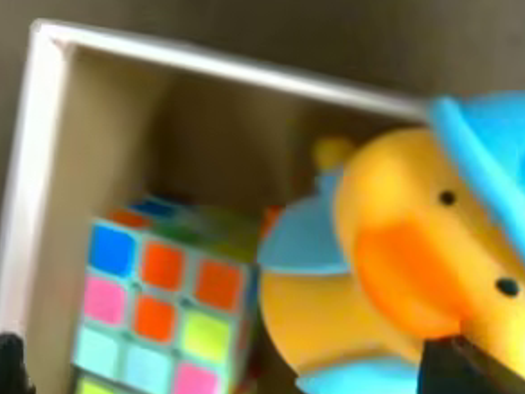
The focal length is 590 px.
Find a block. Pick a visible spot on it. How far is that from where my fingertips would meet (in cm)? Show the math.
Where the fingertips would meet: pixel (223, 363), depth ~ 9.5 cm
Block: pixel (146, 369), depth ~ 19.9 cm
Forward = object depth - fingertip depth = 19.9 - 9.5 = 10.4 cm
Right of the fingertips ~ -2.7 cm
Down from the fingertips ~ 3.9 cm
Straight-line distance = sqrt(forward**2 + right**2 + down**2) = sqrt(10.4**2 + (-2.7)**2 + 3.9**2) = 11.4 cm
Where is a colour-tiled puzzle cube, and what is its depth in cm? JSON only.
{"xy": [169, 283], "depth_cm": 19.2}
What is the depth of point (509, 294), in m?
0.11
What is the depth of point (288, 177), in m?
0.23
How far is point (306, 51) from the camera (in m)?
0.23
